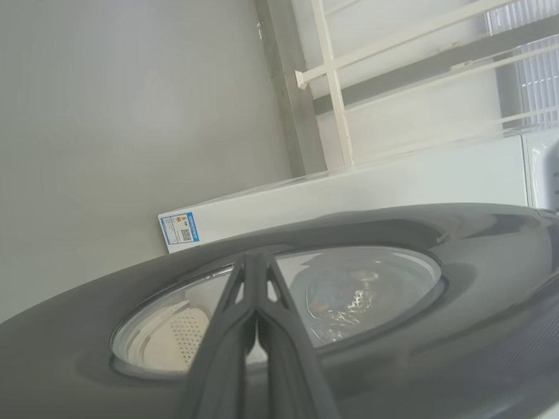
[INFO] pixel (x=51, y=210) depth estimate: 51.3 centimeters.
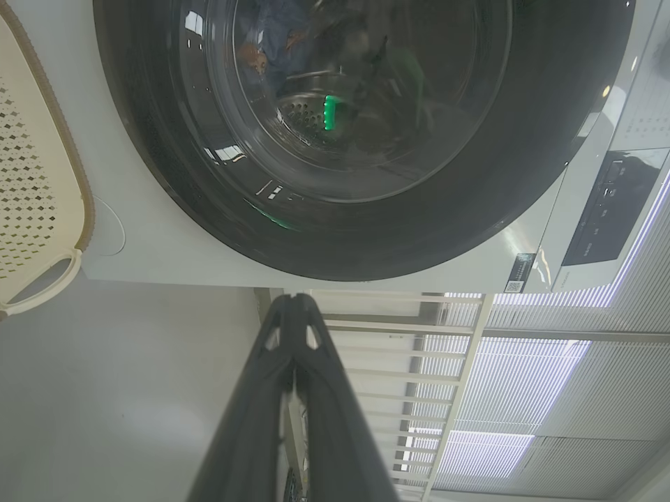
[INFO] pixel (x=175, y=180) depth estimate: 36.1 centimeters.
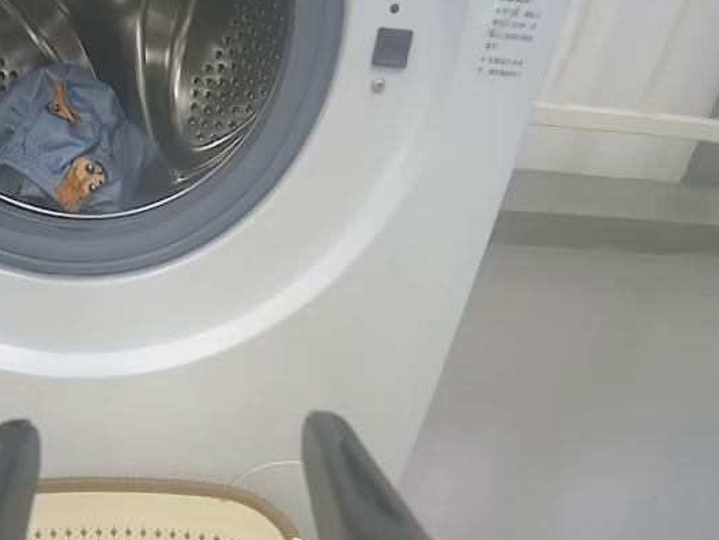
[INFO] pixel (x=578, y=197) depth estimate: 151.9 centimeters.
